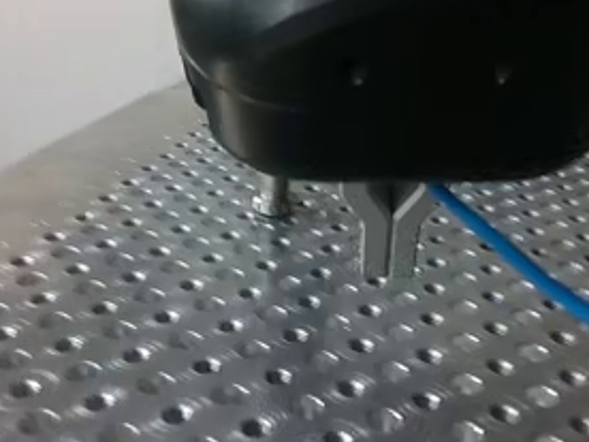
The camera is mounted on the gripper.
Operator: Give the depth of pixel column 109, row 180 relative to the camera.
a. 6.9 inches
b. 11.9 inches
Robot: b
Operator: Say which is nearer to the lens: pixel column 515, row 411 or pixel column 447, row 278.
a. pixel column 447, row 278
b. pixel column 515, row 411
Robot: b
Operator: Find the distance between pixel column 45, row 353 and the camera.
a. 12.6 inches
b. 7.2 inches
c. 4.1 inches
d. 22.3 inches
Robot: b
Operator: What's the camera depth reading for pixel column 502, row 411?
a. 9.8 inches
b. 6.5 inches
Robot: b
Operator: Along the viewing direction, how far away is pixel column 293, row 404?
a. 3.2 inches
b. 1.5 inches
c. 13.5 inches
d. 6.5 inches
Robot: d
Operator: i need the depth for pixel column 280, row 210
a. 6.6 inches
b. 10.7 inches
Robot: b
